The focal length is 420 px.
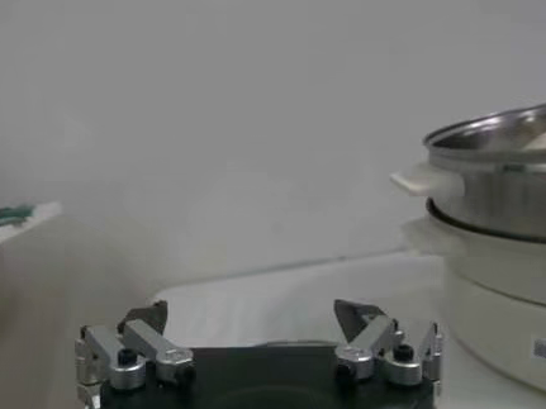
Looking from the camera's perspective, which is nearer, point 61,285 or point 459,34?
point 459,34

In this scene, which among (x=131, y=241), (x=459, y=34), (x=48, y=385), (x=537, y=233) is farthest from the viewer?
(x=48, y=385)

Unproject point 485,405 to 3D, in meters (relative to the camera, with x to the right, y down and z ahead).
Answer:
(0.185, 0.177, 0.380)

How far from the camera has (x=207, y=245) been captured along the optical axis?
758mm

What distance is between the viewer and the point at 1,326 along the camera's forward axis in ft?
2.65

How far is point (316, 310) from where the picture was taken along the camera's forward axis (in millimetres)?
592

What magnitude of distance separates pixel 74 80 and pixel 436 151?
0.60 metres

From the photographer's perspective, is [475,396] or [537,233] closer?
[537,233]

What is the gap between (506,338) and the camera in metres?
0.39

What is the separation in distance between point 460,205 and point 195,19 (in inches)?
19.71

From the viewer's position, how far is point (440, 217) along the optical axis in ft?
1.42

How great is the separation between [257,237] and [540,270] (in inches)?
18.46

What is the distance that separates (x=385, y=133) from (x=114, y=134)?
463 mm

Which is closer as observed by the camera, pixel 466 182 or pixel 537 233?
pixel 537 233

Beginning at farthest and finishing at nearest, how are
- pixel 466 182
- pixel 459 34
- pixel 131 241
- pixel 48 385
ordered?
pixel 48 385
pixel 131 241
pixel 459 34
pixel 466 182

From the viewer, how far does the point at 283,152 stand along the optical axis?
71.5 centimetres

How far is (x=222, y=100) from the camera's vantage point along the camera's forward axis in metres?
0.70

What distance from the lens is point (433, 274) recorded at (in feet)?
2.10

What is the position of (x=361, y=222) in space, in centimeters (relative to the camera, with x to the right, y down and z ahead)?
(15.2, 3.1, 74.1)

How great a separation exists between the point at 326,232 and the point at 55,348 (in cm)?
60.4

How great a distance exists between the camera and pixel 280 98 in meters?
0.69

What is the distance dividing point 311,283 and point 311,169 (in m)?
0.19

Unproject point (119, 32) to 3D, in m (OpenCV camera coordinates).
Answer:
(-0.256, -0.288, 0.674)
